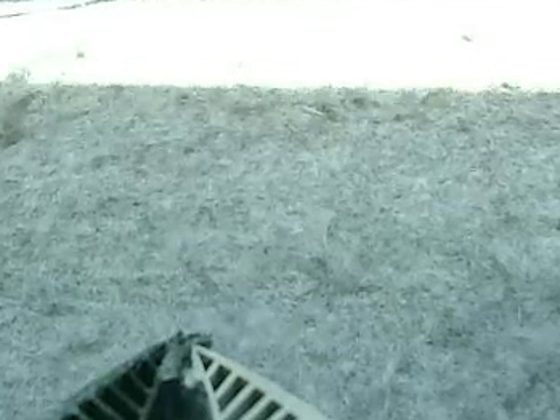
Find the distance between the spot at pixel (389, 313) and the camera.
About 22.3 centimeters from the camera.
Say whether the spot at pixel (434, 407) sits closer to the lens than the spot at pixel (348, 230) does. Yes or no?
yes
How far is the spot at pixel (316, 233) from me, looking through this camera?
Somewhere near 24.0 centimeters.
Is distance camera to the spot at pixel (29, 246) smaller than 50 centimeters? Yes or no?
yes
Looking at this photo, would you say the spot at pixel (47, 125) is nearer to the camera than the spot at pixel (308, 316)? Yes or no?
no
